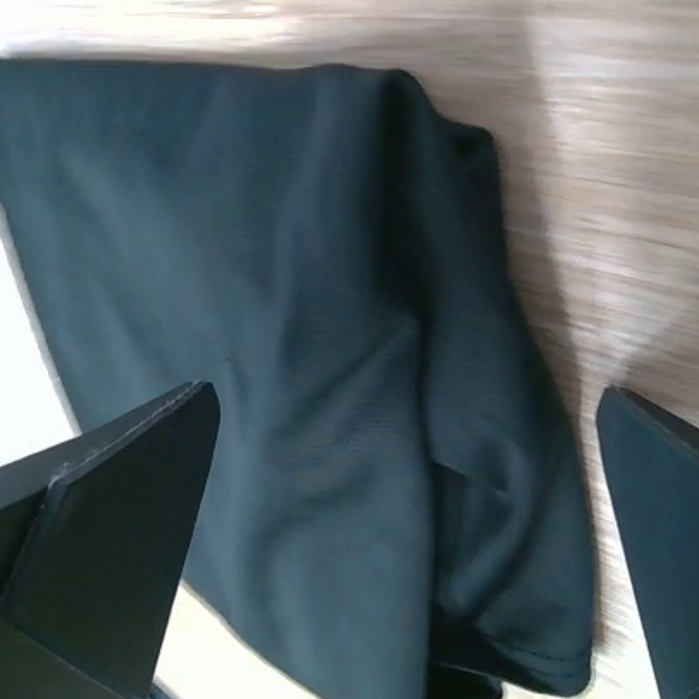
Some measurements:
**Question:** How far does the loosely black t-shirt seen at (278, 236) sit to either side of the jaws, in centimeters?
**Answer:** Roughly 3.2 cm to the left for the loosely black t-shirt seen at (278, 236).

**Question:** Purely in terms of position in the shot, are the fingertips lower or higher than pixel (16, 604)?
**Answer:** In the shot, the fingertips appear higher than pixel (16, 604).

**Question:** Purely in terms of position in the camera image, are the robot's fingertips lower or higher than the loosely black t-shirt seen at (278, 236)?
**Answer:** The robot's fingertips are lower in the camera image.

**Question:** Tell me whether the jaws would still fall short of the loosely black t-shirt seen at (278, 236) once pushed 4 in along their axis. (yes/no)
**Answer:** no

